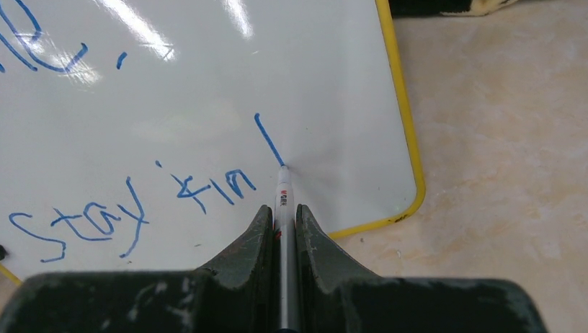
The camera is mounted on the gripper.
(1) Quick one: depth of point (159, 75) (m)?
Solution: 0.178 metres
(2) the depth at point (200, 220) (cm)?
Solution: 23.2 centimetres
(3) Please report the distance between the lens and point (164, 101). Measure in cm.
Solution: 18.6 centimetres
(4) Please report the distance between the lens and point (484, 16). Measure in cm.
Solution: 29.8 centimetres
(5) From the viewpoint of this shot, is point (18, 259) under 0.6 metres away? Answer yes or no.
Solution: Yes
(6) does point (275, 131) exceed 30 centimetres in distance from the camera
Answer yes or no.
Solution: No
